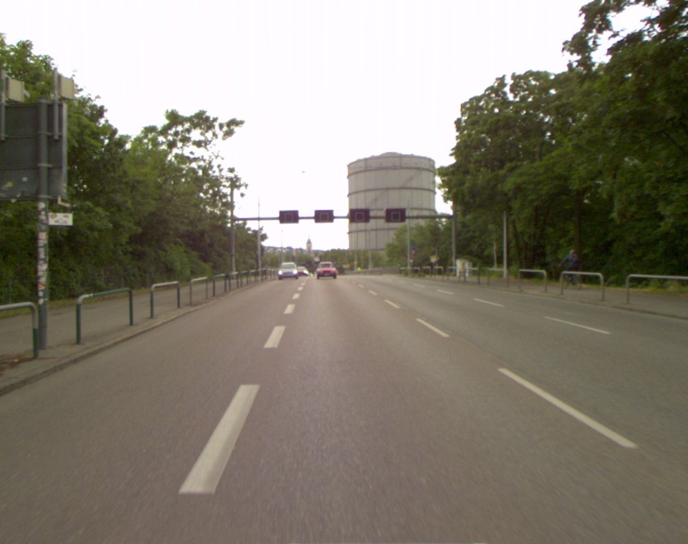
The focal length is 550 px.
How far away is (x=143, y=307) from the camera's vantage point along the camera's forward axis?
60.5 feet

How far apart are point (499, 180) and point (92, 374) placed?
86.7 feet

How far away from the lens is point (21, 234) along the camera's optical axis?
18.5 meters

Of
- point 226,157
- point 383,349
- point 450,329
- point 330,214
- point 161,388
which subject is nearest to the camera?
point 161,388

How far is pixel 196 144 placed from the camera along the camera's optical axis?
41329 millimetres

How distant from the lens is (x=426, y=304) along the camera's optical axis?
19540 mm

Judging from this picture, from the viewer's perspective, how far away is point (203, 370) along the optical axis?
830 centimetres

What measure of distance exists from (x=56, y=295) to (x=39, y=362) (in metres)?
12.0

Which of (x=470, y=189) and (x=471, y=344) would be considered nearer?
(x=471, y=344)

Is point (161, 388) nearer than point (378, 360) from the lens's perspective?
Yes

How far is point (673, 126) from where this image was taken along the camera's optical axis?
1810 cm

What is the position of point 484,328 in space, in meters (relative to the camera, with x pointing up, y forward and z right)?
(-1.28, 12.93, 3.10)

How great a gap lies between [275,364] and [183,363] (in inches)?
63.7

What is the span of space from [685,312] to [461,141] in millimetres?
18888

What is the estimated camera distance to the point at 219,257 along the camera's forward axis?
47.7 meters

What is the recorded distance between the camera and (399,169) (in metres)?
39.0

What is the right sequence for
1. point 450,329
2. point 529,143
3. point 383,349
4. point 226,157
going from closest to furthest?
point 383,349 < point 450,329 < point 529,143 < point 226,157

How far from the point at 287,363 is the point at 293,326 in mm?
4303

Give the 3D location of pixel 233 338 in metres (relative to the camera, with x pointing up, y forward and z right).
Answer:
(-1.42, 11.58, -2.42)

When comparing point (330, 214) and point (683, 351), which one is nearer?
point (683, 351)

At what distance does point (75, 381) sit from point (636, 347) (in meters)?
9.49

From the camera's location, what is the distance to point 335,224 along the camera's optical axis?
50480 millimetres

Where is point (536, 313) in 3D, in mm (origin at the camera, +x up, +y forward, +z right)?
(-1193, 16510, 5429)
